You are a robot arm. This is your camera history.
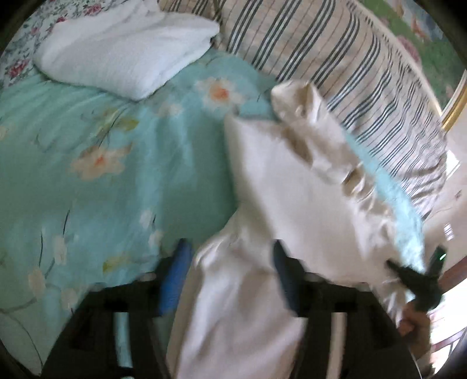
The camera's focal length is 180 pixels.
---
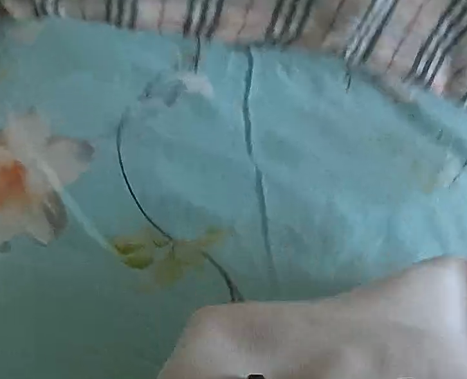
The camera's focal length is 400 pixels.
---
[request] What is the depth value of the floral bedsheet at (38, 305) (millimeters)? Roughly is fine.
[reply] 183 mm.
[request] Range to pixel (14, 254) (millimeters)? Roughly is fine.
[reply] 200 mm.
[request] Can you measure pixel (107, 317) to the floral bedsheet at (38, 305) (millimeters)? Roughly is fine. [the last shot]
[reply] 39 mm.
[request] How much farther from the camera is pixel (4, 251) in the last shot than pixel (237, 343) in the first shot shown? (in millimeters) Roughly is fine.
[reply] 87 mm.
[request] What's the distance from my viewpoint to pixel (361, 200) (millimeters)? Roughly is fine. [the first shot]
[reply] 350 mm.
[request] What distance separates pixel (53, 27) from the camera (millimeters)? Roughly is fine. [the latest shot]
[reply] 327 mm.
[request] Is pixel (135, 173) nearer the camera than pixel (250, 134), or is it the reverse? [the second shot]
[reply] Pixel (135, 173).
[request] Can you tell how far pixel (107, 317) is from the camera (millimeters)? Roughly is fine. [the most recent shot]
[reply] 187 mm.
